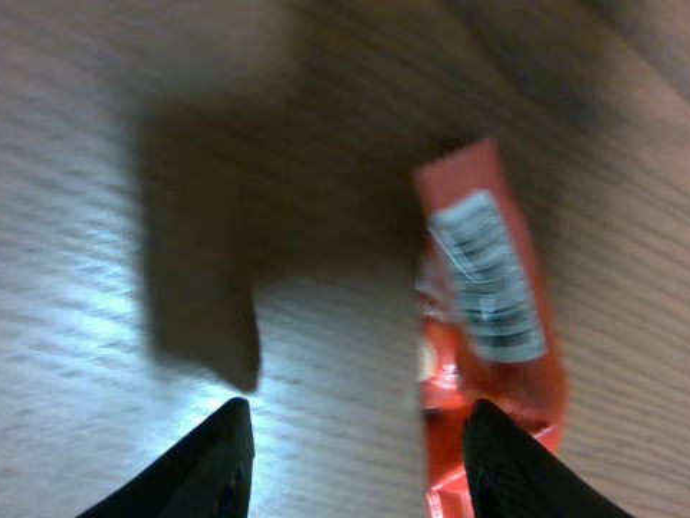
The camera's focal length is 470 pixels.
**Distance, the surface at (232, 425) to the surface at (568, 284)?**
82 mm

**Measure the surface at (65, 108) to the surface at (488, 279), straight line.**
83 mm

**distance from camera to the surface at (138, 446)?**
105 mm

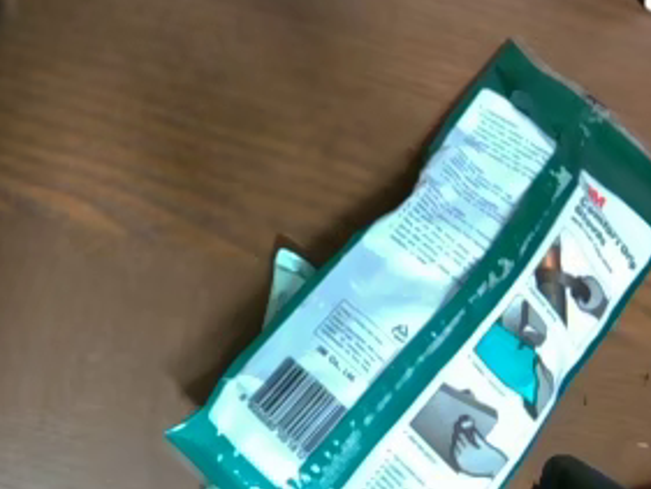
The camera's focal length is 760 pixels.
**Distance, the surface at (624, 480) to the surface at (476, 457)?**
107 mm

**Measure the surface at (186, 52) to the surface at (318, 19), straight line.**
78 mm

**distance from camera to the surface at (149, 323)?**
375 mm

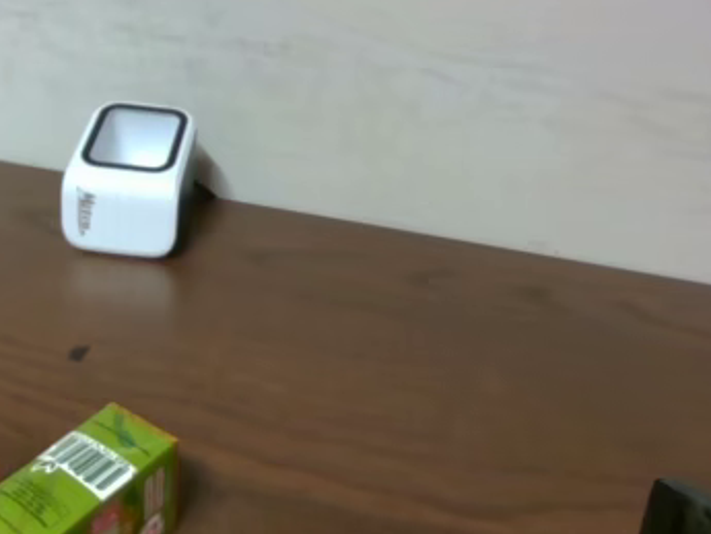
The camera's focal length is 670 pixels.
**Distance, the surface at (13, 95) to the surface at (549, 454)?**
536 mm

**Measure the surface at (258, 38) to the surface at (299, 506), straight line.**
382 mm

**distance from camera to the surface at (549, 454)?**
375 mm

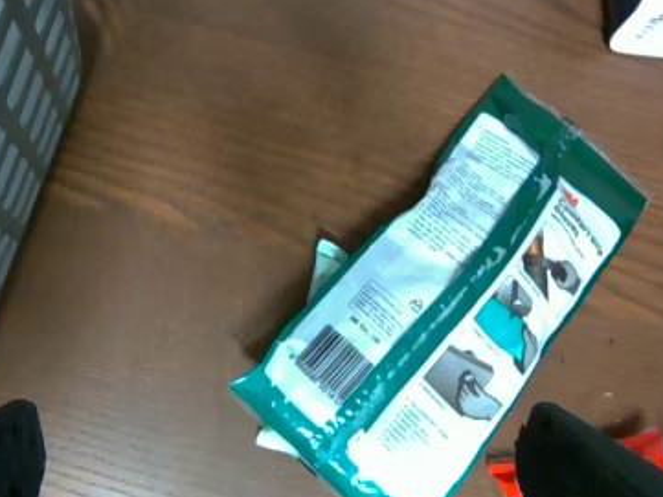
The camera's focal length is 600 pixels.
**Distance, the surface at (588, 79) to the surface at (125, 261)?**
362 mm

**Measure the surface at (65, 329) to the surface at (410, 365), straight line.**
210 mm

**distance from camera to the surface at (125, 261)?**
371 mm

